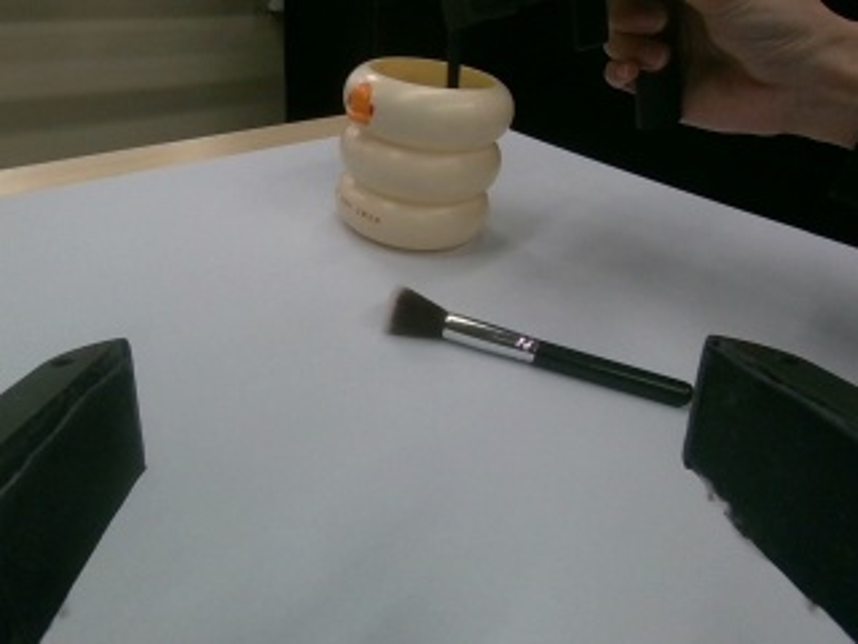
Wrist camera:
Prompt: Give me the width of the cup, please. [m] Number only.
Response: 0.095

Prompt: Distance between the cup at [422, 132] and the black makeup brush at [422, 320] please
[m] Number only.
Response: 0.108

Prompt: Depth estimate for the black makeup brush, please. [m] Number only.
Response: 0.287

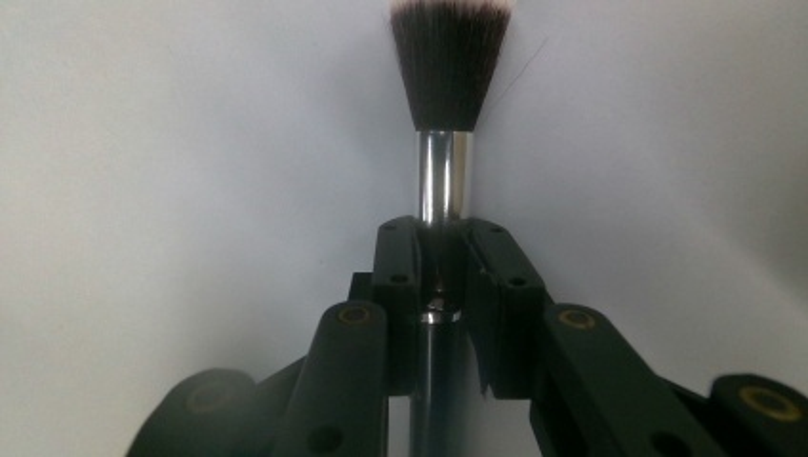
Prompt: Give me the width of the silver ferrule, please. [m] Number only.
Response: 0.011

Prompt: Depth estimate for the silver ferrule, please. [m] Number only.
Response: 0.082

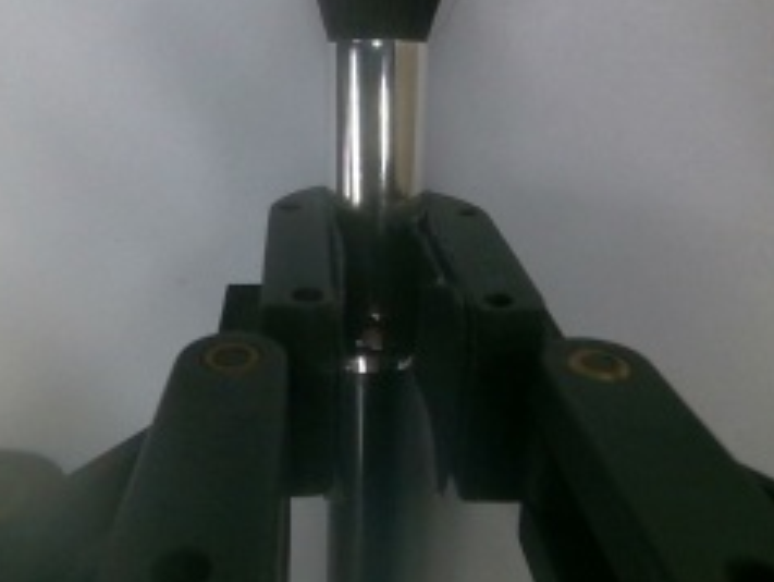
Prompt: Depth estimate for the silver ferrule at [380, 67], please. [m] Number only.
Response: 0.081

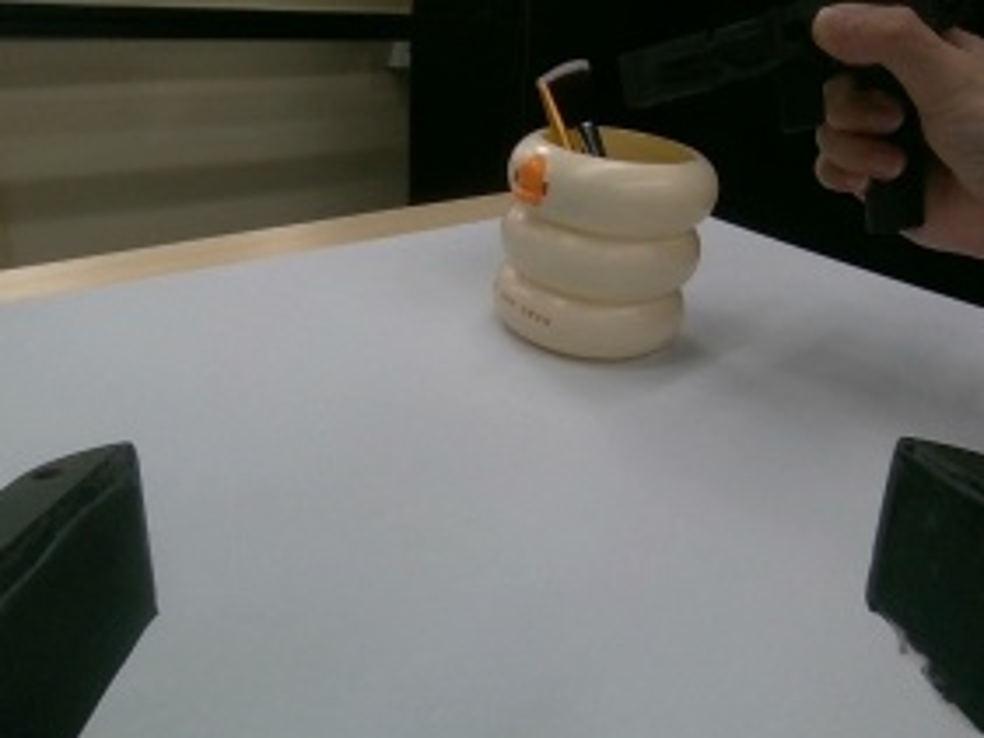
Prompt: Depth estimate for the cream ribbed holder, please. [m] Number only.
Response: 0.342

